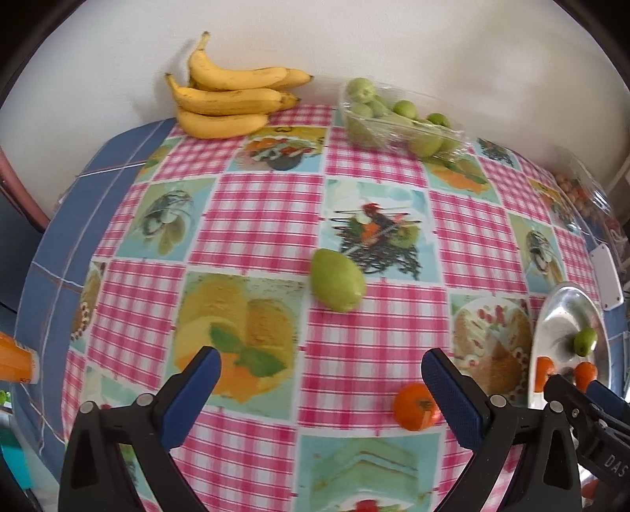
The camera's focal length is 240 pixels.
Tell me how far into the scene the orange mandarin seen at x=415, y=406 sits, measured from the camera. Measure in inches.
I'd estimate 5.4 in.
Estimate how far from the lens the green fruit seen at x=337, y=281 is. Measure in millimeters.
170 mm.
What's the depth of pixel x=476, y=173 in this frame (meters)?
Depth: 0.277 m.
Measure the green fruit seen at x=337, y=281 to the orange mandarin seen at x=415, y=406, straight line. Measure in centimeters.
Straight line: 10.4 cm.
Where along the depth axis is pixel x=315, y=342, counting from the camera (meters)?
0.185 m.
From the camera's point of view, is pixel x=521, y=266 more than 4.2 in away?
Yes
